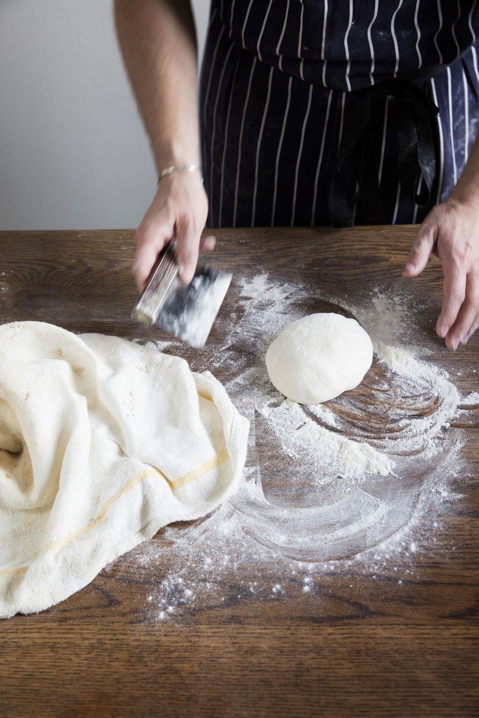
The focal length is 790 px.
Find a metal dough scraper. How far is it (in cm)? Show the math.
Pixel: (182, 299)
Edge pixels: (147, 281), (215, 314)
Apparent size = √((215 − 147)² + (314 − 281)²) = 76 px
True size ≈ 9.6 cm
Depth = focal length × true size ÷ apparent size = 790 × 9.6 ÷ 76 = 99.8 cm
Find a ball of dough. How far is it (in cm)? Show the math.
Pixel: (319, 357)
Edge pixels: (269, 375), (370, 339)
Apparent size = √((370 − 269)² + (375 − 339)²) = 107 px
True size ≈ 13.3 cm
Depth = focal length × true size ÷ apparent size = 790 × 13.3 ÷ 107 = 98.2 cm
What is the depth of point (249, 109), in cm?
117.2
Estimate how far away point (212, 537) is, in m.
0.858
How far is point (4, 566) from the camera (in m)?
0.825
